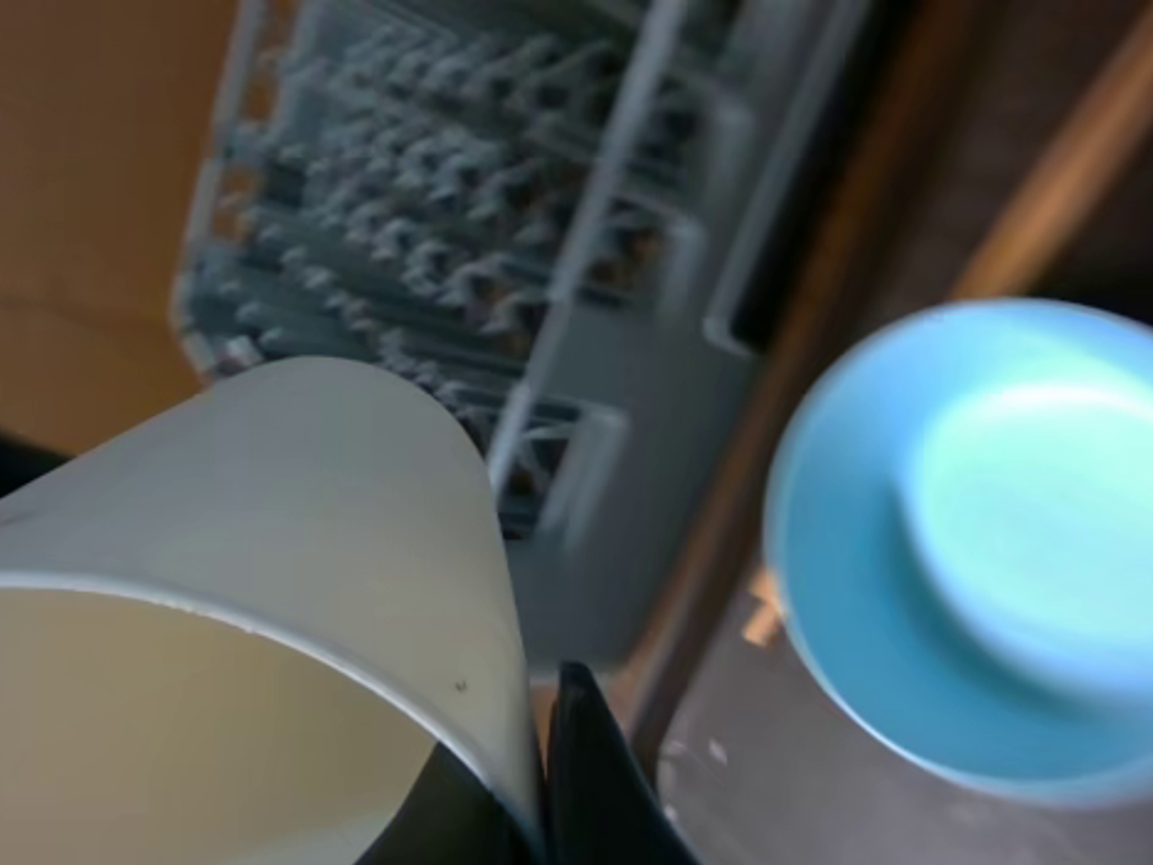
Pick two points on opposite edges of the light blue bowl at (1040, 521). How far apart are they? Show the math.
Physical size ≈ 11.5 cm
Edge pixels: (1039, 301), (1039, 802)
Size in pixels = 802 − 301 = 501 px
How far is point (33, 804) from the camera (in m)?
0.097
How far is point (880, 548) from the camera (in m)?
0.251
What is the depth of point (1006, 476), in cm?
23.3
